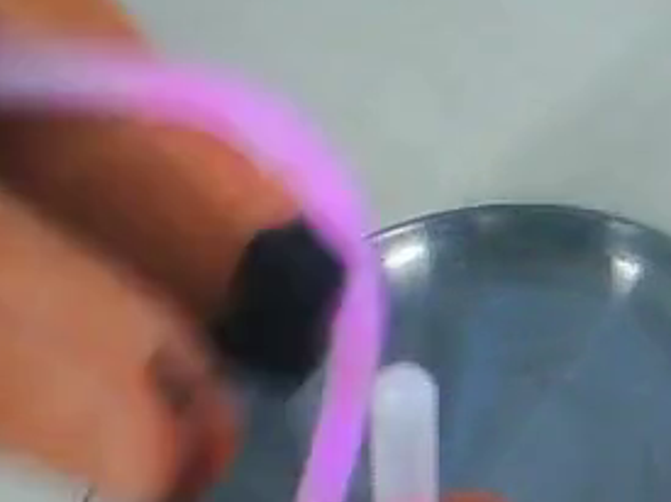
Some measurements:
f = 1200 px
Q: Can you tell how far the spot at column 623, row 274 is from the camera (centimetres)?
A: Around 37.2 cm.
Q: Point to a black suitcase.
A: I don't see the black suitcase anywhere in the frame.
Q: Does the spot at column 164, row 3 or the spot at column 606, row 91 sit farther from the camera?
A: Farther: the spot at column 164, row 3
